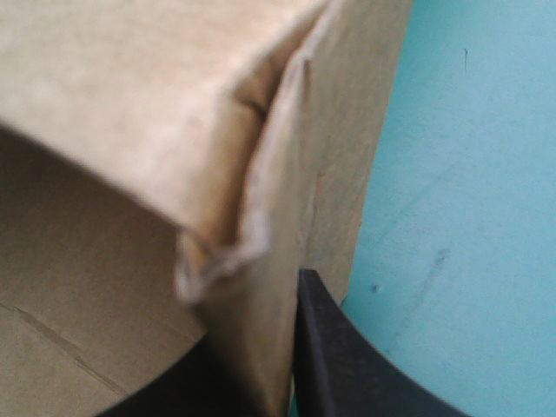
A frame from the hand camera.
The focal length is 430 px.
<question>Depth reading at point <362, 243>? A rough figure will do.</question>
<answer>I'd estimate 9 inches.</answer>
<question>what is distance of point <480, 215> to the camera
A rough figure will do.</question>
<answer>Its depth is about 9 inches.</answer>
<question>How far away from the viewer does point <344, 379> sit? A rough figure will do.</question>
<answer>It's about 3 inches away.</answer>
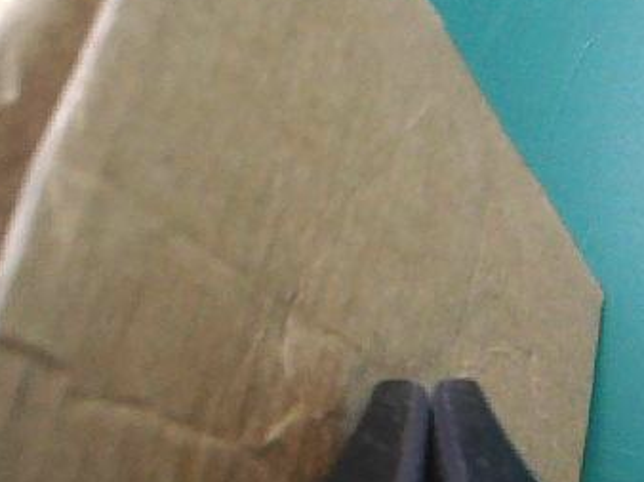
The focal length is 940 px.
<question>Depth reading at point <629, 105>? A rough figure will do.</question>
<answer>I'd estimate 10 inches.</answer>
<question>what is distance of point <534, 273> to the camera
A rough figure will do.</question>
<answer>Its depth is about 7 inches.</answer>
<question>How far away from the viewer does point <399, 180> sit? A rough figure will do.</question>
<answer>It's about 5 inches away.</answer>
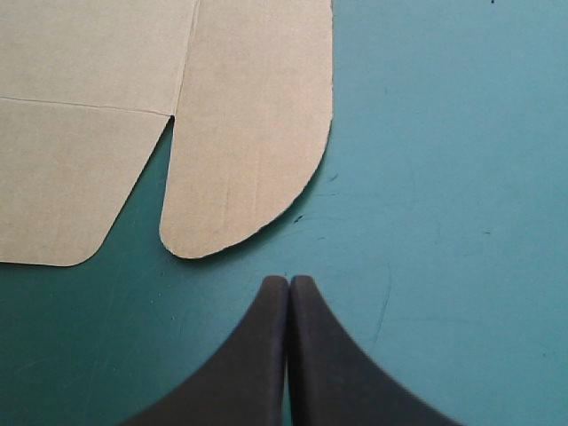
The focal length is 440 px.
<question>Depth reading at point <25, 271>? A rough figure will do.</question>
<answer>I'd estimate 9 inches.</answer>
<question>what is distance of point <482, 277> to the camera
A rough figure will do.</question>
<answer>Its depth is about 9 inches.</answer>
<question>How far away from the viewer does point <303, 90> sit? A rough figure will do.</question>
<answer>It's about 11 inches away.</answer>
